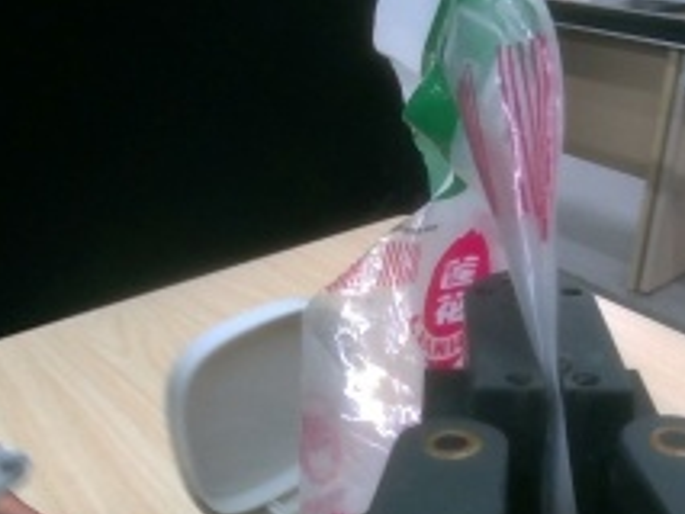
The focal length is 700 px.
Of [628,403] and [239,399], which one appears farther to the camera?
[239,399]

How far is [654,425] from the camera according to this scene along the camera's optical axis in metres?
0.068

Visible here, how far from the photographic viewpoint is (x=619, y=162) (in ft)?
5.963

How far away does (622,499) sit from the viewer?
0.065 metres

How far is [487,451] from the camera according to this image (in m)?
0.067

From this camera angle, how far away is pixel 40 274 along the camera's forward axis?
0.901 m

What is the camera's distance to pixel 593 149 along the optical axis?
6.144 feet

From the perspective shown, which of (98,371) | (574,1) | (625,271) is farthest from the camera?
(625,271)

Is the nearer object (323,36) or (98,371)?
(98,371)

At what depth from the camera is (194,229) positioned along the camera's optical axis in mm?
986

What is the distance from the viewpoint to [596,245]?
2.130 m

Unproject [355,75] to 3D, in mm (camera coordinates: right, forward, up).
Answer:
(22, 1042, 266)

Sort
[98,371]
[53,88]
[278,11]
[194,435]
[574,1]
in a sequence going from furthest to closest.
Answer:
[574,1]
[278,11]
[53,88]
[98,371]
[194,435]

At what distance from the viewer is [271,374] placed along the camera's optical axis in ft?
0.848

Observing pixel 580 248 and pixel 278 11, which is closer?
pixel 278 11

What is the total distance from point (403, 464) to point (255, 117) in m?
0.944

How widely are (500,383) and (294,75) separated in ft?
3.122

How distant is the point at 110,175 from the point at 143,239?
0.094 m

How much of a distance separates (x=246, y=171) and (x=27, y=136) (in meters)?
0.267

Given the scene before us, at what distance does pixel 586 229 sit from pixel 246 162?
1.568 metres

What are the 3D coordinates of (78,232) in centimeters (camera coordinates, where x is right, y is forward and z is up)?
(-31.4, 91.0, 2.9)

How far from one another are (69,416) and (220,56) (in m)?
0.562

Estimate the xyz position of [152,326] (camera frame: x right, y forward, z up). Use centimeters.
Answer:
(-14.8, 58.8, -5.6)
